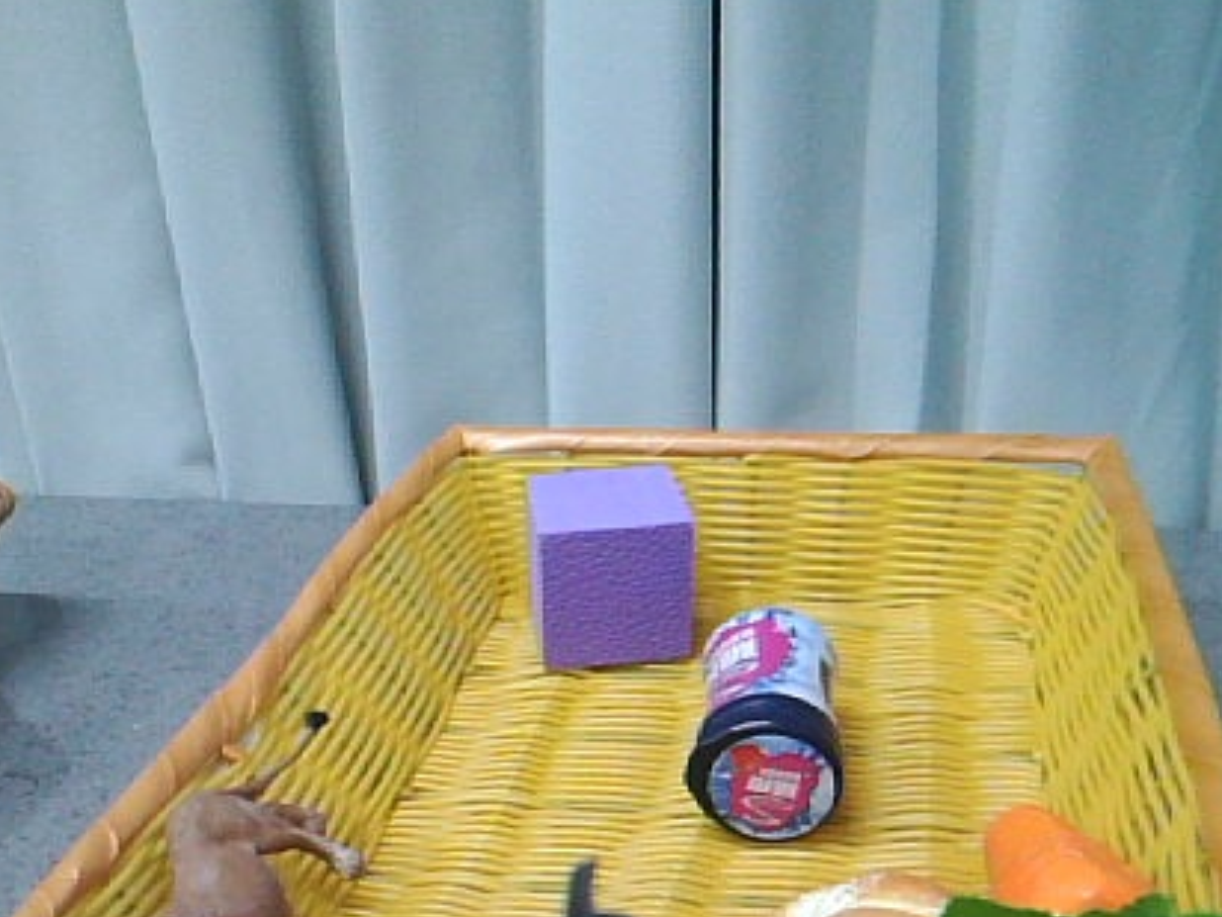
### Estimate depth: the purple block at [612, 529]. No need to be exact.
55 cm

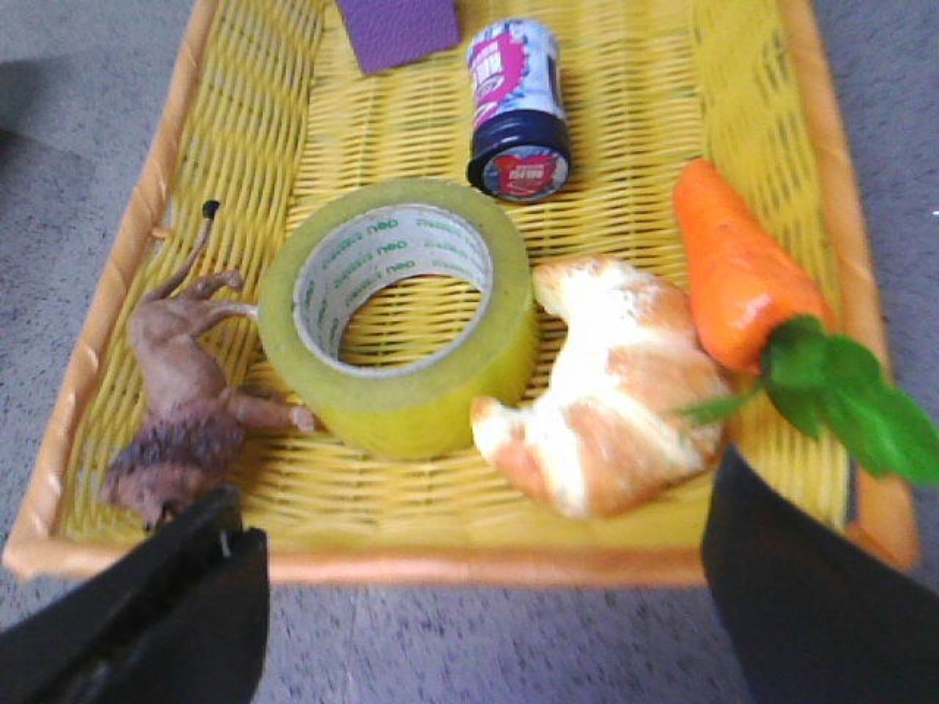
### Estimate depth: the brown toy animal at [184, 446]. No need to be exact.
27 cm

